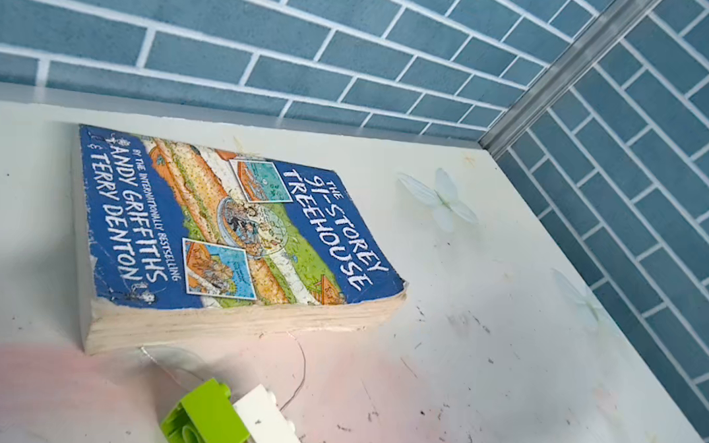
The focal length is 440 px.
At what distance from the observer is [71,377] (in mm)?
205

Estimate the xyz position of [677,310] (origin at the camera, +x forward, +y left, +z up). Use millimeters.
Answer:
(624, -436, -111)

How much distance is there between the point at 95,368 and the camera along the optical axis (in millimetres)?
213

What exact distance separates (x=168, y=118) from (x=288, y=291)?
0.171 meters

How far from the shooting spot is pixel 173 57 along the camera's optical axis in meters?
0.347

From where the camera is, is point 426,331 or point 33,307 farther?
point 426,331

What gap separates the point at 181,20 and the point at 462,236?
33.7 centimetres

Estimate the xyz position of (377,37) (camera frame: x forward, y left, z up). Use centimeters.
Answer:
(44.5, -2.2, 17.3)

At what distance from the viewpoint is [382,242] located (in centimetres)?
40.4

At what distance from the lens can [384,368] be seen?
31.9 centimetres

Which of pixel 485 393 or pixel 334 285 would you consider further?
pixel 485 393

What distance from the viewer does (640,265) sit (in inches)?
25.60

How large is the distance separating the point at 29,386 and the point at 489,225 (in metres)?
0.478

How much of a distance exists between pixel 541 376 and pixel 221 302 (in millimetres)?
328

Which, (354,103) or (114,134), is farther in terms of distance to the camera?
(354,103)

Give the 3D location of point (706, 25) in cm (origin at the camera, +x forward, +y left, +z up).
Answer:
(59.8, -46.0, 24.2)

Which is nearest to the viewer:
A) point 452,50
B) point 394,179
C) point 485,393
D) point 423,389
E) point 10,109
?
point 10,109

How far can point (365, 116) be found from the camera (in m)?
0.536

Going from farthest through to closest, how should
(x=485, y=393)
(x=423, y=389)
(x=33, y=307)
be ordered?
1. (x=485, y=393)
2. (x=423, y=389)
3. (x=33, y=307)

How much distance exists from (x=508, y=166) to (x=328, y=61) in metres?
0.442

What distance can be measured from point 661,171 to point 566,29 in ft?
0.739

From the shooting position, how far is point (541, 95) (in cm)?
71.1

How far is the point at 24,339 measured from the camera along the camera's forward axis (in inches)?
7.98
